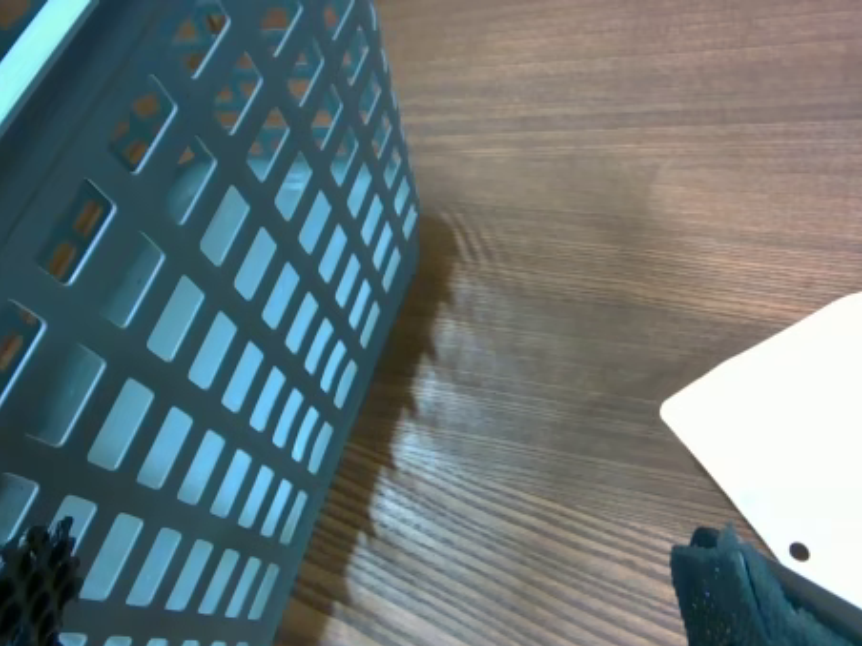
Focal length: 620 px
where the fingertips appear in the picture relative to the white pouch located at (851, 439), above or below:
below
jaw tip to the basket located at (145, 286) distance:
12.1 cm
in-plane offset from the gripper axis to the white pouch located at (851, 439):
20.1 cm right; 7.7 cm down
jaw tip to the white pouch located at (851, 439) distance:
25.9 cm
